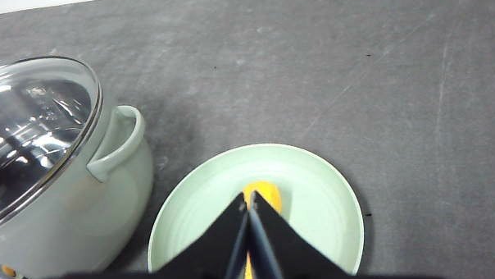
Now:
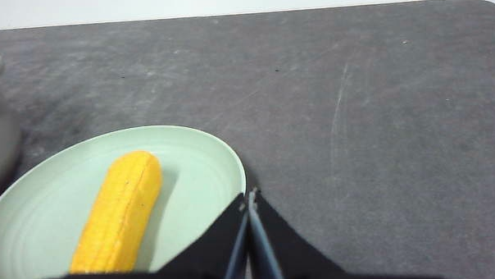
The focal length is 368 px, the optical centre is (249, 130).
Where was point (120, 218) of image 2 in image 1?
hidden
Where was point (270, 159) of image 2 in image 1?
[375, 176]
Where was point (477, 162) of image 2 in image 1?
out of view
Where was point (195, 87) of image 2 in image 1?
[287, 80]
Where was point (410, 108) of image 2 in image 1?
out of view
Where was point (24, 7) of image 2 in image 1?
out of view
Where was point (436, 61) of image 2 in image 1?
out of view
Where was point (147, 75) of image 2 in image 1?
[238, 64]
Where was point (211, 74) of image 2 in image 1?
[300, 61]
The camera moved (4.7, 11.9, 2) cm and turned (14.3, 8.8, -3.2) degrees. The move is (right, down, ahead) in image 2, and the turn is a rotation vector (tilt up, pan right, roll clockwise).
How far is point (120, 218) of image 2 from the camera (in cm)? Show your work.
Match in image 1: hidden, so can't triangulate
Estimated depth ≈ 25.0 cm
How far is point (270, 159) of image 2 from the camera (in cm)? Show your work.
Match in image 1: (375, 176)
Lens distortion: small
With the camera's turn undone = (375, 176) rotated by (-14.3, -8.8, 3.2) degrees = (315, 276)
Shift in y = 276 − 159 = 117 px
Pixels from centre = 276 − 130 = 146 px
Depth = (focal length × move down − pixels from centre × move ahead) / shift = (368 × 11.9 − 146 × 2) / 117 = (4379.2 − 292) / 117 = 4087.2 / 117 = 34.9 cm
